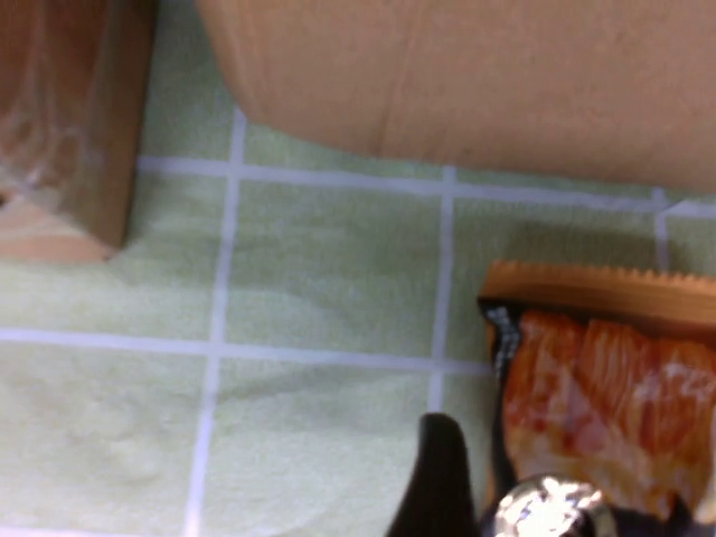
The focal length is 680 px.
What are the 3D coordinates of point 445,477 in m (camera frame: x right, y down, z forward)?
(0.012, 0.026, 0.091)

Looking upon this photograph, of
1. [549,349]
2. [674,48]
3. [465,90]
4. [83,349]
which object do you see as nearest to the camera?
[674,48]

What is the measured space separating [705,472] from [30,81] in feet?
0.411

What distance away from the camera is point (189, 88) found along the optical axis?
0.548 feet

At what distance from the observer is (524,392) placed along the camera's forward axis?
0.431ft

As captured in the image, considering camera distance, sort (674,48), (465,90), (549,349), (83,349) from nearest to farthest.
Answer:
(674,48), (465,90), (549,349), (83,349)

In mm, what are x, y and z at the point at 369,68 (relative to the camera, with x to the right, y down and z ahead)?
(2, -34, 108)

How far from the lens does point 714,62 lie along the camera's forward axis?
92 millimetres

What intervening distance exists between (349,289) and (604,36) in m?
0.085

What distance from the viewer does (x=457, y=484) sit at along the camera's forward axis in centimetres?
8.9

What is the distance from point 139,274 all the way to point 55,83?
62 millimetres

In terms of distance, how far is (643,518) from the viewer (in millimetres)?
124

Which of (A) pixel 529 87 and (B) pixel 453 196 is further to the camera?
(B) pixel 453 196

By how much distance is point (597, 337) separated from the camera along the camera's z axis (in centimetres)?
13.2

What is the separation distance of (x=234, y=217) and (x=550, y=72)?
3.33 inches

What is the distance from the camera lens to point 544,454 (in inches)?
5.04

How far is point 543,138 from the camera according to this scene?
0.129m

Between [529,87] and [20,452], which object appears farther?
[20,452]

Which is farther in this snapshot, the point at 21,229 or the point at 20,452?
the point at 20,452

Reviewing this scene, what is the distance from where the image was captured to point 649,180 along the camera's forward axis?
15.0cm

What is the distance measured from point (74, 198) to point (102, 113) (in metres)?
0.018

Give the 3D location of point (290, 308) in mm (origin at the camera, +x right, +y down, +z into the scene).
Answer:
(-15, 6, 158)

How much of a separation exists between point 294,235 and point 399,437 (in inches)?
2.08
